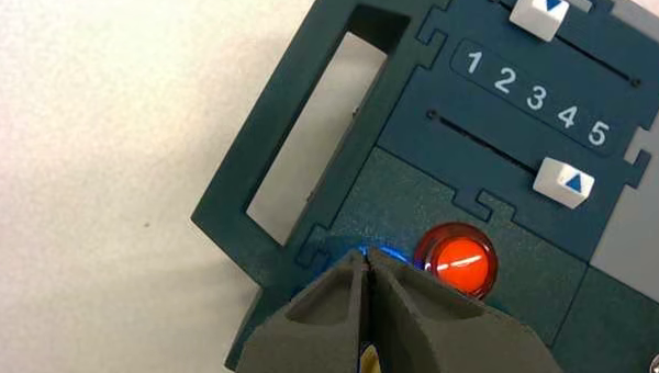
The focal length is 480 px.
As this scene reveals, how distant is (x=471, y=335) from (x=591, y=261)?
0.14 m

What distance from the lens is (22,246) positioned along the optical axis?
0.818 ft

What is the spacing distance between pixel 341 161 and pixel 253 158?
0.03m

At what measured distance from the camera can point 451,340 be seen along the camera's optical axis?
8.0cm

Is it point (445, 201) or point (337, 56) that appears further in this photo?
point (337, 56)

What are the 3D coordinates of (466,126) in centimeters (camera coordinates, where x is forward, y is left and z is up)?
(18.8, -5.4, 2.4)

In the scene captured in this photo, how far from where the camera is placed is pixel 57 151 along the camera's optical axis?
255 millimetres

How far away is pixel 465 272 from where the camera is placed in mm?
175

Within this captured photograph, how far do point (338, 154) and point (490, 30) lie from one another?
81 millimetres

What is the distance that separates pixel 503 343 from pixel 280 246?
0.11 m

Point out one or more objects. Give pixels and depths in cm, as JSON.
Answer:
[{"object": "orange-red dome button", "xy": [454, 259], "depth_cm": 17.5}]

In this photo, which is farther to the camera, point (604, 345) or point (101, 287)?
point (101, 287)

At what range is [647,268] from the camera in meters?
0.19

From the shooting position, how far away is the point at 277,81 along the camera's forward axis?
0.18 meters

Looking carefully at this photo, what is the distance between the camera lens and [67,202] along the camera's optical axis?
0.25 meters

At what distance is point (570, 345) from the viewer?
0.19m

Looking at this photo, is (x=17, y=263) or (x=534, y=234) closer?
(x=534, y=234)

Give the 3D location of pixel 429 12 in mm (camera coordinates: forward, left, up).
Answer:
(190, -40, 70)
